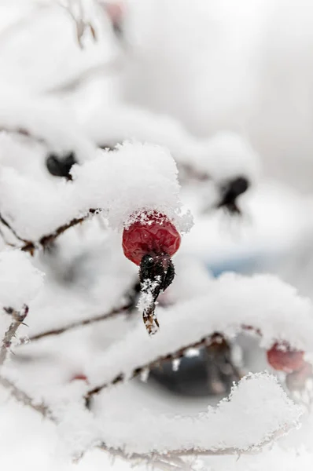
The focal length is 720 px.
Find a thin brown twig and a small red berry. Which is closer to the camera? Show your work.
Thin brown twig: pixel (162, 359), depth ~ 18.7 cm
Small red berry: pixel (151, 259), depth ~ 15.3 cm
Comparison: 15.3 < 18.7
Answer: small red berry
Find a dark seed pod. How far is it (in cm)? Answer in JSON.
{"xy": [233, 194], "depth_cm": 25.6}
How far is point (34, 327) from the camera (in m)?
0.198
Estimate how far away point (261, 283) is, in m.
0.201
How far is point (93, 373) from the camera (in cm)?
19.6
